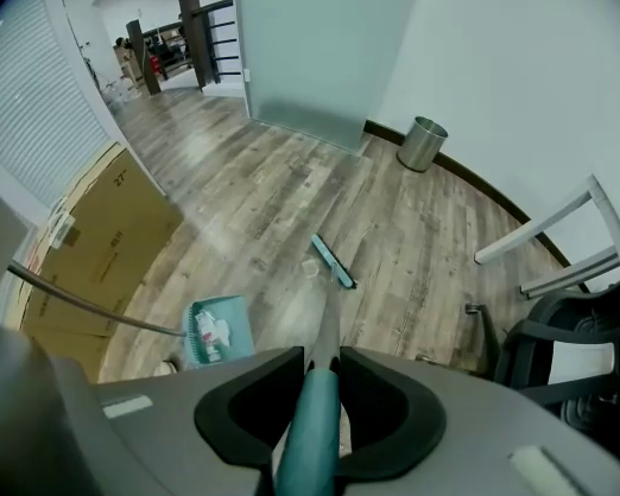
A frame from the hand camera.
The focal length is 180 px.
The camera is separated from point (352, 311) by 661 millimetres.
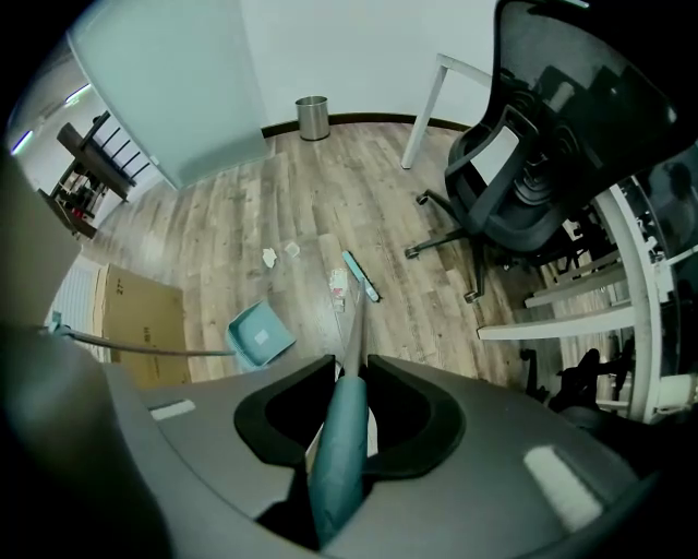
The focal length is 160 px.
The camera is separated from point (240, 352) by 556 millimetres.
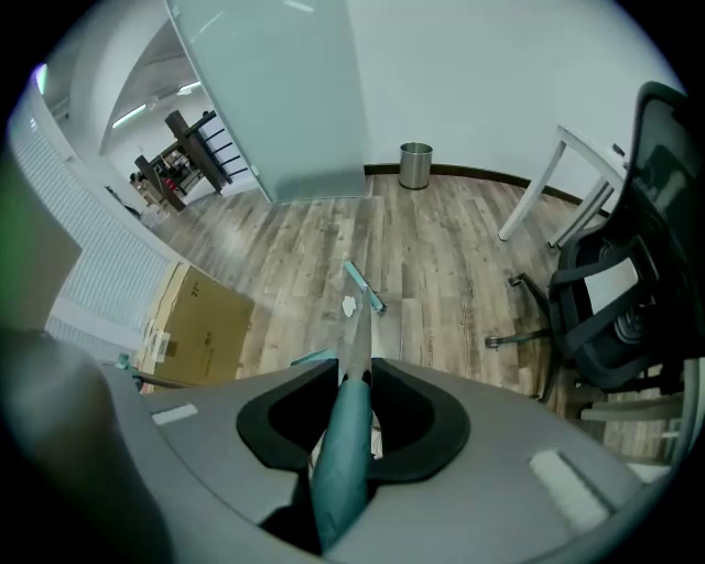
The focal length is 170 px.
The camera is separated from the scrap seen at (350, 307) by 805 millimetres.
